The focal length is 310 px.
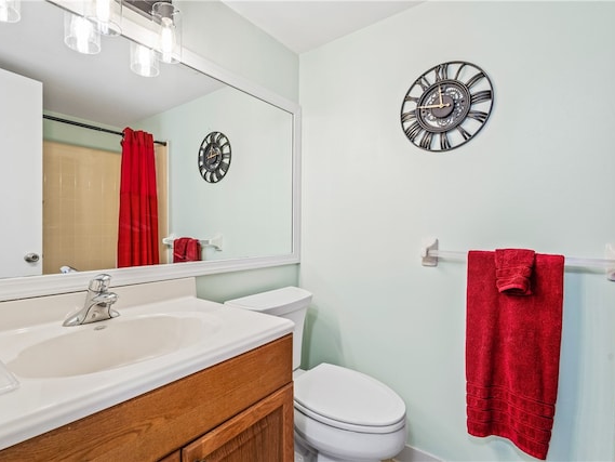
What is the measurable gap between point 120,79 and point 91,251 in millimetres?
609

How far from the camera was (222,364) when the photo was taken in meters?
0.75

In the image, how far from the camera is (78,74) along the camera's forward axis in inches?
38.8

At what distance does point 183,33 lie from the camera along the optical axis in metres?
1.24

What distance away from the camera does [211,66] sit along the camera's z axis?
134 cm

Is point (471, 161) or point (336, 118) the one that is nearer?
point (471, 161)

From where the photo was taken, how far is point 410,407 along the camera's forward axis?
1.48m

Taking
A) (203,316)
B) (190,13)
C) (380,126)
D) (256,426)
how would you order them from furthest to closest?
(380,126) > (190,13) > (203,316) > (256,426)

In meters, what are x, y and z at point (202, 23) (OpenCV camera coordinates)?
(-0.45, -0.88, 1.32)

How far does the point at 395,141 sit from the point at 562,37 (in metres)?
0.67

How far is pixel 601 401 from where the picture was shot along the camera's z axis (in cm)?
110

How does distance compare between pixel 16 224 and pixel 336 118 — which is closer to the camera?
pixel 16 224

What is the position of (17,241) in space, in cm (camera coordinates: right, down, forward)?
(-81, 3, 85)

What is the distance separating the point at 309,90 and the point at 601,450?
1.99 meters

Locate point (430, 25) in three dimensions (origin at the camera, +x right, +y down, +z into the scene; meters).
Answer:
(0.55, -0.92, 1.40)

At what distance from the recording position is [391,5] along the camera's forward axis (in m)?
1.44

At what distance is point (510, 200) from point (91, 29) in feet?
5.26

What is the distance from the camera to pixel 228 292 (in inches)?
56.8

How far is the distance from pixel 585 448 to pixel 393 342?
2.37 ft

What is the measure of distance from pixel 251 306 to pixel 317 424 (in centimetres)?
50

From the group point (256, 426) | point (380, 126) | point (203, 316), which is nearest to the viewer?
point (256, 426)

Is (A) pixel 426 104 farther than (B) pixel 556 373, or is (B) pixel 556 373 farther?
(A) pixel 426 104

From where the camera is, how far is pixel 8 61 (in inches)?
33.1
